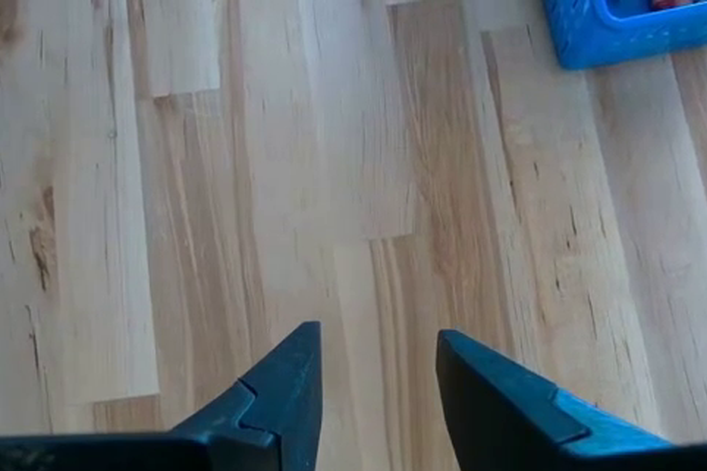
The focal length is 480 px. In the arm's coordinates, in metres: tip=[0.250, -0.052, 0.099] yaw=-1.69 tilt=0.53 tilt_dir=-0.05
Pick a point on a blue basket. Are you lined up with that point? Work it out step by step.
Blue basket: at (609, 31)
Where the gripper would land: (381, 345)
Offset right in the image ~ 0.087 m
Offset up in the image ~ 0.117 m
Image right, in the arm's axes = (cos(yaw), sin(yaw)) = (cos(-1.69), sin(-1.69)) = (-0.119, -0.993)
Image up, in the arm's axes = (-sin(yaw), cos(yaw)) = (0.993, -0.119)
Move = offset right * image right + offset up * image up = 0.087 * (-0.119, -0.993) + 0.117 * (0.993, -0.119) = (0.106, -0.100) m
Target = tip + move = (0.250, -0.052) + (0.106, -0.100) = (0.356, -0.152) m
Length of the move = sqrt(0.106**2 + (-0.100)**2) = 0.146 m
Lined up (within 0.02 m)? 0.146 >= 0.02, so no
